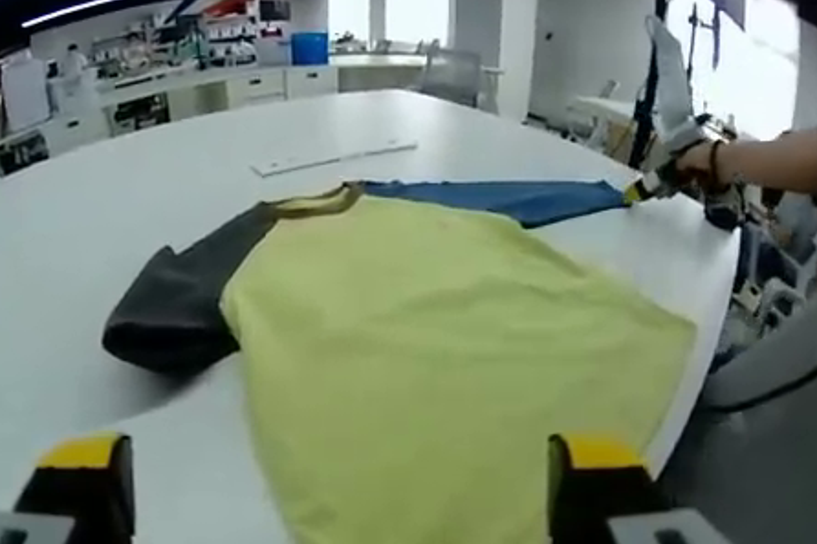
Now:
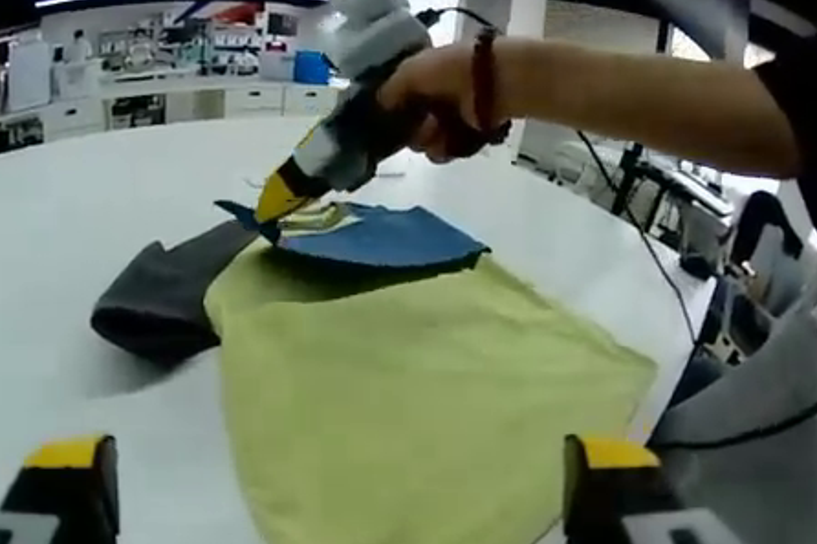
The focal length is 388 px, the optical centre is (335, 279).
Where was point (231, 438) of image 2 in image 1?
[259, 449]
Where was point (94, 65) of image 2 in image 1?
[89, 75]
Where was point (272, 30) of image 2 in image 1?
[264, 16]
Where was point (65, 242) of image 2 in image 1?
[74, 258]
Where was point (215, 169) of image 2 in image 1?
[221, 162]
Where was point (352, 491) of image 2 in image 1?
[390, 495]
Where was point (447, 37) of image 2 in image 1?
[442, 4]
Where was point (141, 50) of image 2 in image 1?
[136, 53]
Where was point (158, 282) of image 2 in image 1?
[170, 291]
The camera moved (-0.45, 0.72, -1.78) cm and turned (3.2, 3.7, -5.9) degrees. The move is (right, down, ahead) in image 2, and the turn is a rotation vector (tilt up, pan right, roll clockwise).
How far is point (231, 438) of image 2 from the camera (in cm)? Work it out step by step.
Match in image 1: (259, 449)
Lens distortion: too large to triangulate
Depth ≈ 21.6 cm
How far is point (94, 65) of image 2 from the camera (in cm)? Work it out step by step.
Match in image 1: (89, 75)
Lens distortion: too large to triangulate
Depth ≈ 169.0 cm
